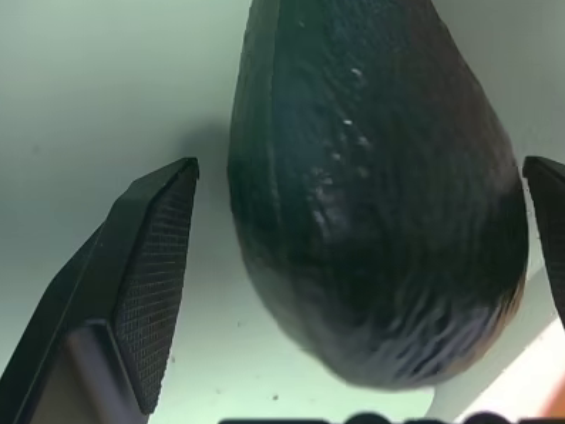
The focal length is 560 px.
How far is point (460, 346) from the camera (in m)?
0.112
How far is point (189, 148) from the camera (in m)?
0.136
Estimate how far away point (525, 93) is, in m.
0.158
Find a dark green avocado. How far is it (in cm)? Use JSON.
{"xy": [377, 199], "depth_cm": 10.1}
